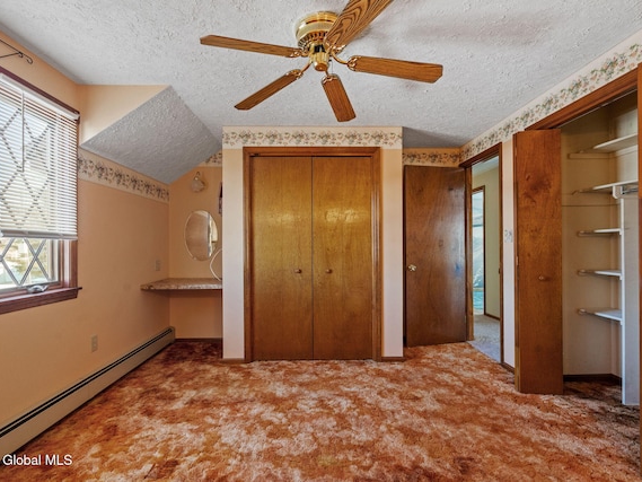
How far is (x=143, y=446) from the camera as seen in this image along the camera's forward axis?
1.68 metres

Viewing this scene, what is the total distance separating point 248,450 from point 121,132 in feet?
7.59

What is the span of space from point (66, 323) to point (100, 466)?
94 centimetres

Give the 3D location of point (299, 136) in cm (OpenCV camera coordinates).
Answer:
(-20, -99, 290)

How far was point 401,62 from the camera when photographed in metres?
1.37

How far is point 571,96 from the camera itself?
2.04 metres

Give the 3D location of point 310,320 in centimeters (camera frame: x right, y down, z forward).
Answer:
(-10, 76, 293)

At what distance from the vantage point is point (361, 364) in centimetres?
283

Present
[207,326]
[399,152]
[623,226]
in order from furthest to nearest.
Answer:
[207,326] > [399,152] > [623,226]

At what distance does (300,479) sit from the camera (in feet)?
4.74

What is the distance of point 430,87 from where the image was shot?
2142 mm

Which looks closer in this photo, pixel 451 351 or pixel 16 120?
pixel 16 120

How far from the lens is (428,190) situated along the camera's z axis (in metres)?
3.38

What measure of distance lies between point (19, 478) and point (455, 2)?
301 cm

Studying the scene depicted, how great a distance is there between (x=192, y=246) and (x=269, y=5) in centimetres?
270

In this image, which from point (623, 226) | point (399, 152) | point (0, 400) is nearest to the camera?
point (0, 400)

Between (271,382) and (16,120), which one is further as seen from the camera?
(271,382)

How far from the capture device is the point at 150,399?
7.20ft

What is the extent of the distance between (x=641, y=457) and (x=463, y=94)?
2290 mm

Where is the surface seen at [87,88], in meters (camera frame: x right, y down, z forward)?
(-1.63, -1.07, 2.13)

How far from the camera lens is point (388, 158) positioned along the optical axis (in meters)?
2.91

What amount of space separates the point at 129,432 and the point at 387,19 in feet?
8.70

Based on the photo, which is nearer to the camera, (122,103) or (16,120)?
(16,120)
